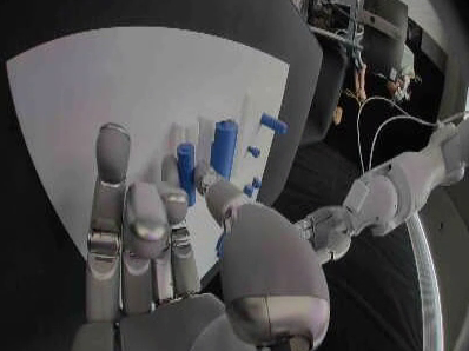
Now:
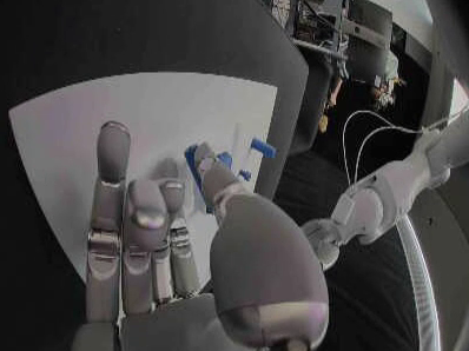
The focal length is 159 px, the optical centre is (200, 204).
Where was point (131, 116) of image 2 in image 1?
[133, 70]
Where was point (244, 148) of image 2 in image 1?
[253, 124]
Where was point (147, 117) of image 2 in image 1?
[151, 73]
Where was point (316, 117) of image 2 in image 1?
[330, 107]
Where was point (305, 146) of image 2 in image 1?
[318, 137]
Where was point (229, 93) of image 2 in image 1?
[238, 61]
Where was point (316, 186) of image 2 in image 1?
[327, 179]
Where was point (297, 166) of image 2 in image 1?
[309, 157]
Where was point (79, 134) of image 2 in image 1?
[80, 85]
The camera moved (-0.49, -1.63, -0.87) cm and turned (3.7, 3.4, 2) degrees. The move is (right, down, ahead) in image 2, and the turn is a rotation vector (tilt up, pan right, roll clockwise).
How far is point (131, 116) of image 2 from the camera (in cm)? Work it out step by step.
Same point in image 1: (133, 70)
Lens distortion: too large to triangulate
Depth by eye ≈ 9.8 cm
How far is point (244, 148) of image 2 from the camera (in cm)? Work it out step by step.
Same point in image 1: (253, 124)
Lens distortion: too large to triangulate
Depth by eye ≈ 25.0 cm
